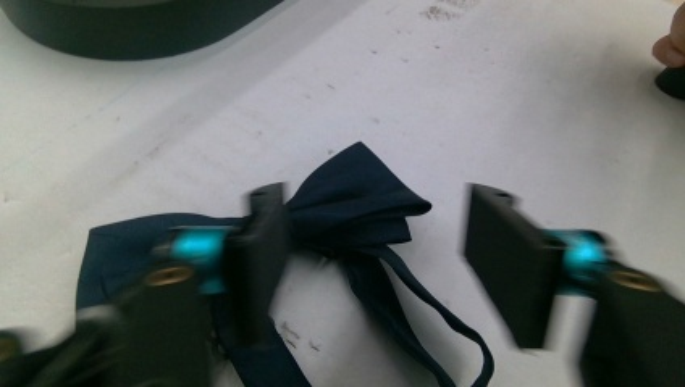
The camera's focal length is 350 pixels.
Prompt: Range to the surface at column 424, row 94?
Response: The surface at column 424, row 94 sits about 19.7 centimeters away.

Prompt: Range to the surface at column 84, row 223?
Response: The surface at column 84, row 223 sits about 13.8 centimeters away.

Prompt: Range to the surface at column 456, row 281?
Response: The surface at column 456, row 281 sits about 14.2 centimeters away.

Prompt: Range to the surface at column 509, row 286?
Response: The surface at column 509, row 286 sits about 8.0 centimeters away.

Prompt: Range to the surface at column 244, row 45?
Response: The surface at column 244, row 45 sits about 20.1 centimeters away.

